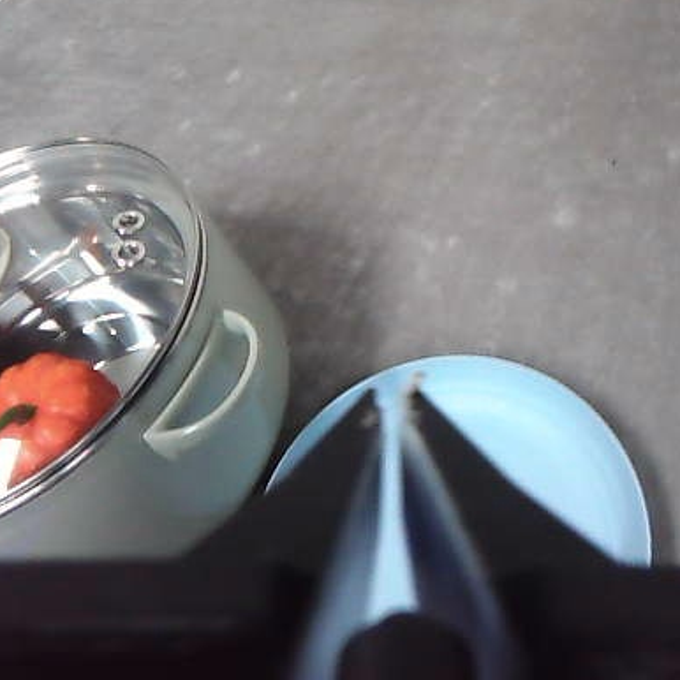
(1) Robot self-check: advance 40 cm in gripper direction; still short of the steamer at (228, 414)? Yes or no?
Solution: No.
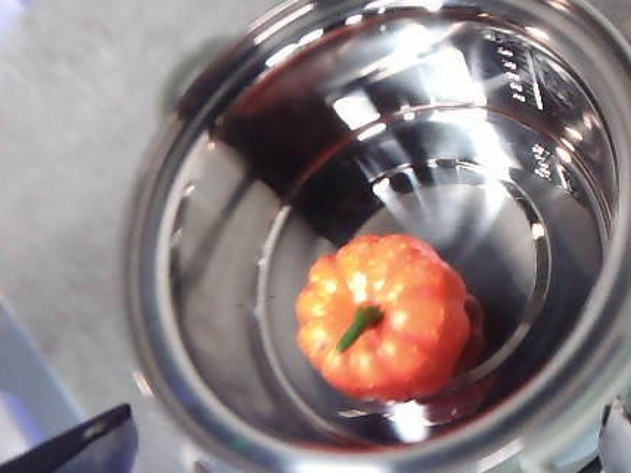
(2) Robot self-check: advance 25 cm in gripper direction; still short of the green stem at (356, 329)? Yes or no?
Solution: No.
